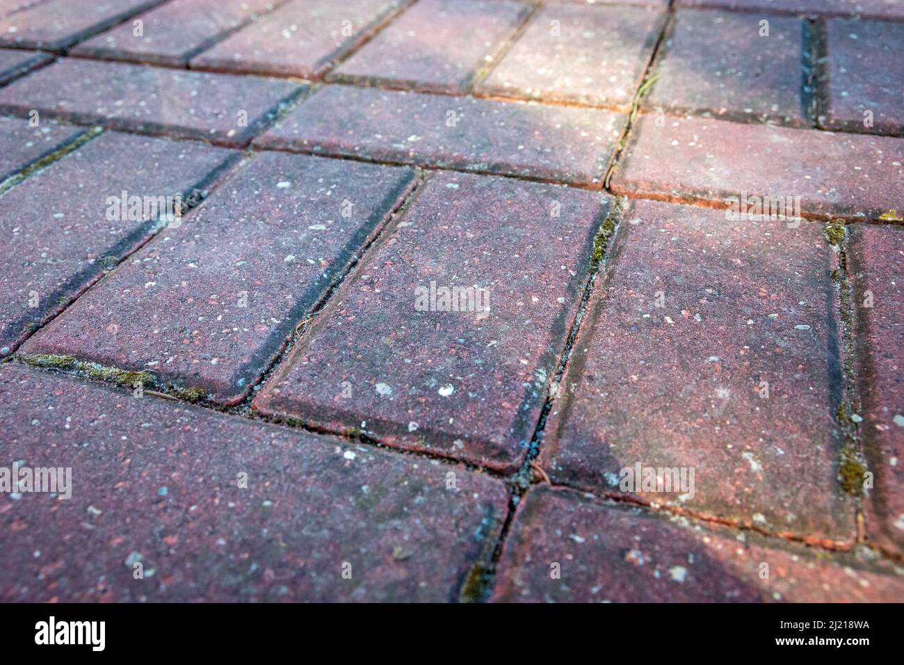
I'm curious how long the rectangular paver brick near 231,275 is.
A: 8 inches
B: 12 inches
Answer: A
